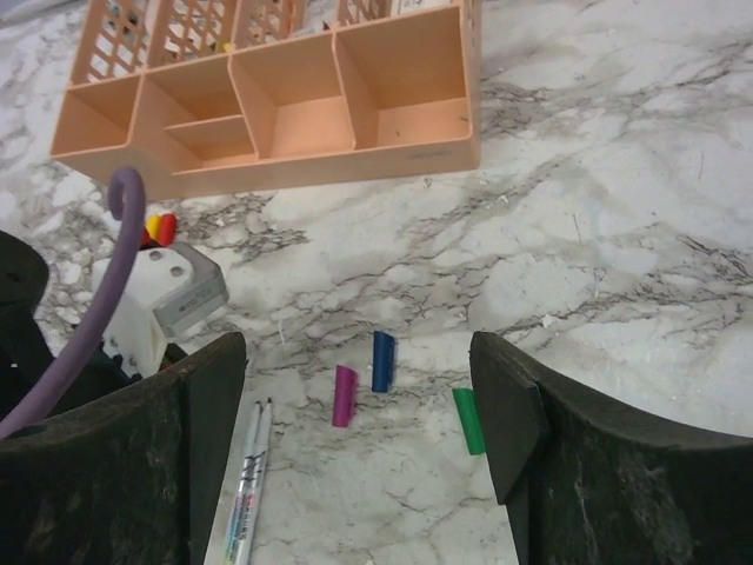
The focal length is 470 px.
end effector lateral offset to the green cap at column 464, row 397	Right by 0.062 metres.
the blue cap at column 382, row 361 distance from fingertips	0.169 metres.
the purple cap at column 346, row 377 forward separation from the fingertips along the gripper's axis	0.074 metres.
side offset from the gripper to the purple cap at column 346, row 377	Left by 0.014 metres.
